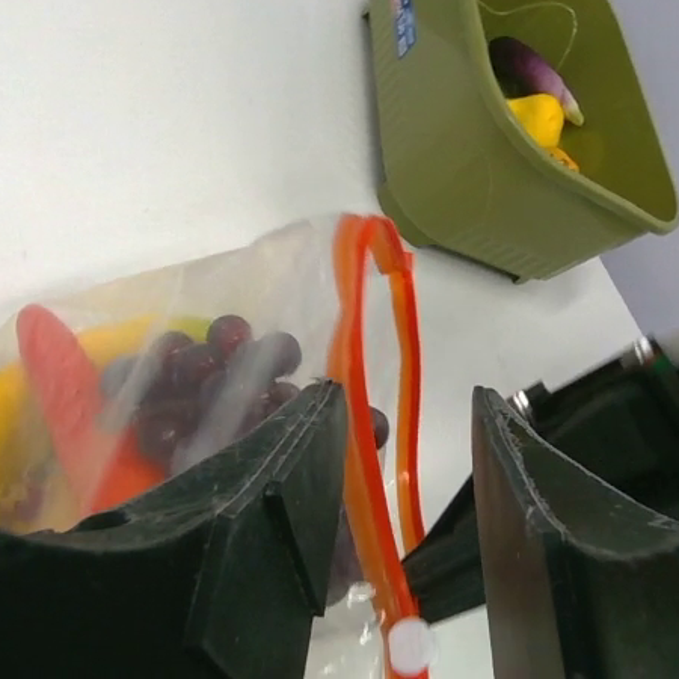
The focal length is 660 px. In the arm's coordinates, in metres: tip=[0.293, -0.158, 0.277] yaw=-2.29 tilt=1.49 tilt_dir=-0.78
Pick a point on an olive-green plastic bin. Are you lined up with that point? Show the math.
Olive-green plastic bin: pixel (477, 196)
Where the gripper would land if it went straight down: (68, 582)
Gap right in the picture ≈ 0.198 m
Gap up in the picture ≈ 0.316 m
Picture right, in the arm's axes = (cos(yaw), sin(yaw)) = (cos(-2.29), sin(-2.29)) = (-0.659, -0.752)
Picture up, in the arm's axes = (-sin(yaw), cos(yaw)) = (0.752, -0.659)
Move = gap right · picture right + gap up · picture up = 0.198 · (-0.659, -0.752) + 0.316 · (0.752, -0.659) = (0.107, -0.357) m
New position = tip + move = (0.293, -0.158) + (0.107, -0.357) = (0.400, -0.515) m
Length of the move = √(0.107² + (-0.357)²) = 0.373 m
Lined up (within 0.02 m)? 0.373 ≥ 0.02, so no
